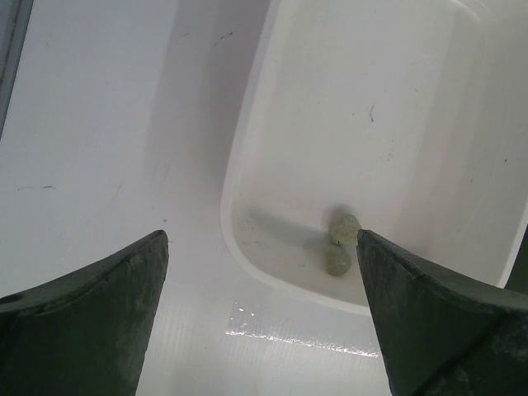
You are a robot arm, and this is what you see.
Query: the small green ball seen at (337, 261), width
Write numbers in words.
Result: three centimetres
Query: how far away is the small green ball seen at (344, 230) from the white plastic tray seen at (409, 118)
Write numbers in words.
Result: fourteen centimetres
